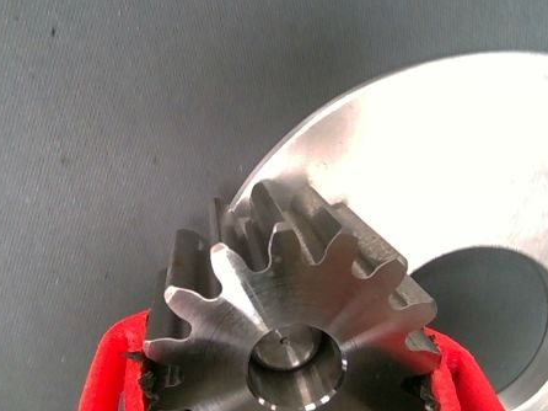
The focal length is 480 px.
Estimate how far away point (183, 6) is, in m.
0.105
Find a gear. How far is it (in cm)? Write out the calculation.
Pixel: (304, 309)
Edge pixels: (164, 298), (408, 377)
Span in the image = √((408 - 164)² + (377 - 298)²) = 256 px
Physical span ≈ 4.2 cm
Distance = focal length · physical span / span in the image = 480 · 4.2 / 256 = 7.9 cm
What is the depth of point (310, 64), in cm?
11.0
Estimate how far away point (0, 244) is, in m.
0.118
